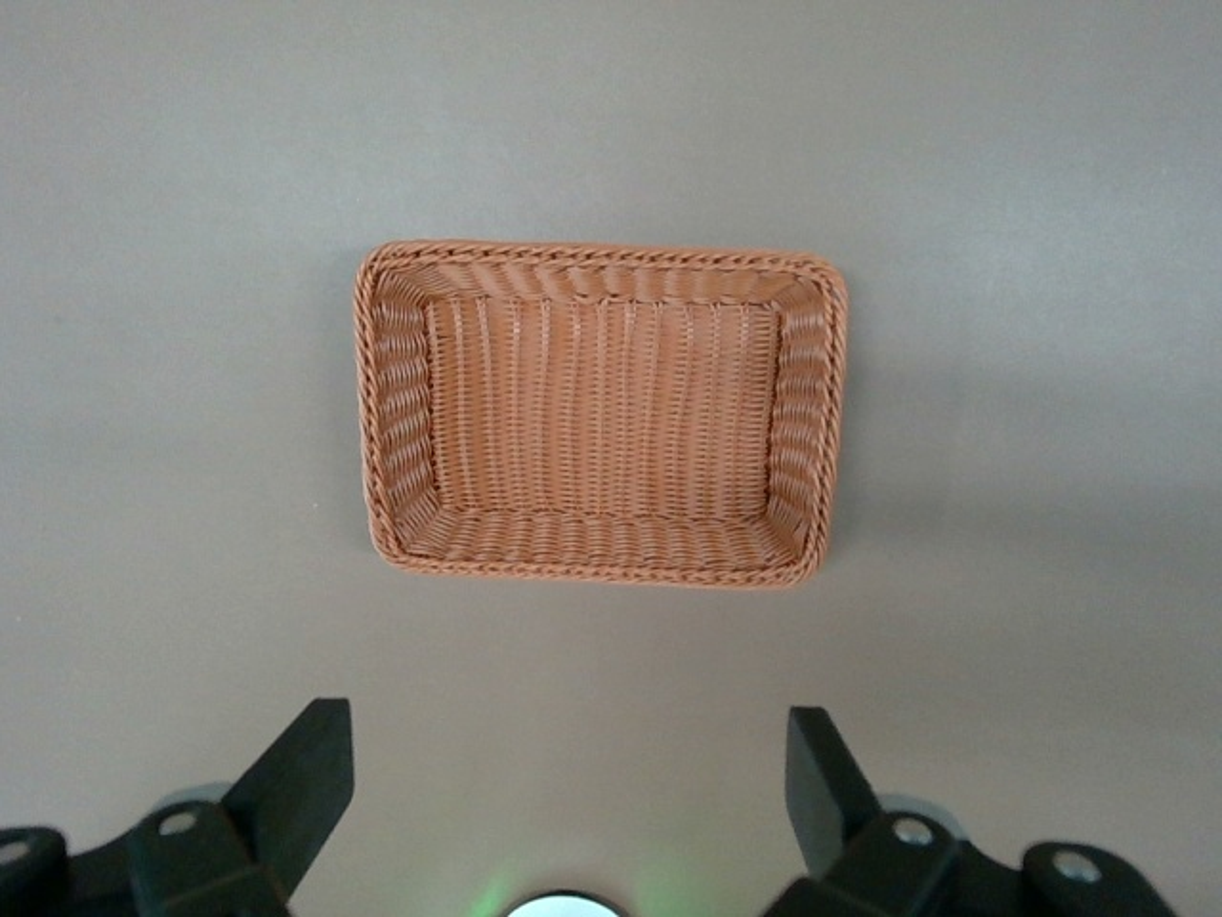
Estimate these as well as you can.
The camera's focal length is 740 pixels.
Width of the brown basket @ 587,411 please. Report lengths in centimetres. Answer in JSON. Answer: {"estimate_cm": 24.1}
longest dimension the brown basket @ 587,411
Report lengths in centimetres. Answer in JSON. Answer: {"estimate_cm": 34.4}
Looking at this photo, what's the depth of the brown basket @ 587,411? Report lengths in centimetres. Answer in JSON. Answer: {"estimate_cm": 59.0}
